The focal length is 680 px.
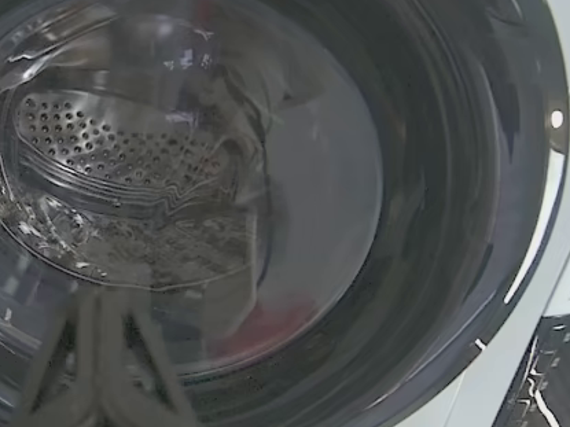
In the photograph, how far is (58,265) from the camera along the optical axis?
1.530 feet

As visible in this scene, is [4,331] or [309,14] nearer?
[309,14]

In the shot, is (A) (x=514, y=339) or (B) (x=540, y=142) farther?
(A) (x=514, y=339)

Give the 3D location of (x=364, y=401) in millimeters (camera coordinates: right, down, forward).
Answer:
(53, 133, 505)

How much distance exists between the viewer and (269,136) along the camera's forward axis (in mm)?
431

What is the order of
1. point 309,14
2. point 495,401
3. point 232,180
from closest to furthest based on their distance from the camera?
point 309,14
point 232,180
point 495,401

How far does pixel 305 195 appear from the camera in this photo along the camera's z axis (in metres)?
0.452

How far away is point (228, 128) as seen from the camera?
1.402ft

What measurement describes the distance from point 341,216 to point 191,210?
3.83 inches

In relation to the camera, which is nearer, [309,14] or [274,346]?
[309,14]

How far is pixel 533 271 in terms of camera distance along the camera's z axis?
45.1 centimetres

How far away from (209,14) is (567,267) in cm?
29.1

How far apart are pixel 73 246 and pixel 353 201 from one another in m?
0.192

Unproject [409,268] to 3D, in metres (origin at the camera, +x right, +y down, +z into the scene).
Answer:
(0.075, 0.034, 0.454)

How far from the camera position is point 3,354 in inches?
18.04

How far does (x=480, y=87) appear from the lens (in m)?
0.379

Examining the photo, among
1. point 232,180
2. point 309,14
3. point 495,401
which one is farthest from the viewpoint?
point 495,401

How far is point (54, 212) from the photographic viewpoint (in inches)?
17.47

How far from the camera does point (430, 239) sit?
1.443 ft

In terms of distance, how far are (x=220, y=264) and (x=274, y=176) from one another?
81 millimetres

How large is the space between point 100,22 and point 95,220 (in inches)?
5.73

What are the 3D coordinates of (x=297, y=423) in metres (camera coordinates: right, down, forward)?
(0.007, 0.154, 0.510)

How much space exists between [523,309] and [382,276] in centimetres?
11.3
